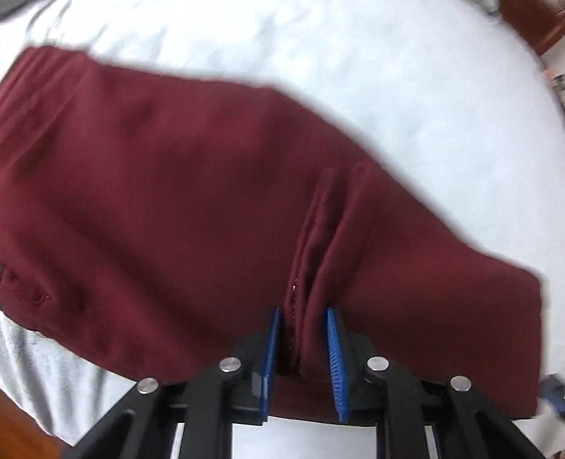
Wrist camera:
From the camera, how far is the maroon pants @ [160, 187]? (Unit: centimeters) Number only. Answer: 15.7
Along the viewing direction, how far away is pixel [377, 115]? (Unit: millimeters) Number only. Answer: 263
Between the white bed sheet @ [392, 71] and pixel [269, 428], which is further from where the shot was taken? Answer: white bed sheet @ [392, 71]
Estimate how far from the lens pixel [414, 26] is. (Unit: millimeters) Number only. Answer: 399
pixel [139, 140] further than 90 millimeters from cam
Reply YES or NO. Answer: YES
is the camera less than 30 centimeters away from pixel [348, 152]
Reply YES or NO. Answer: YES
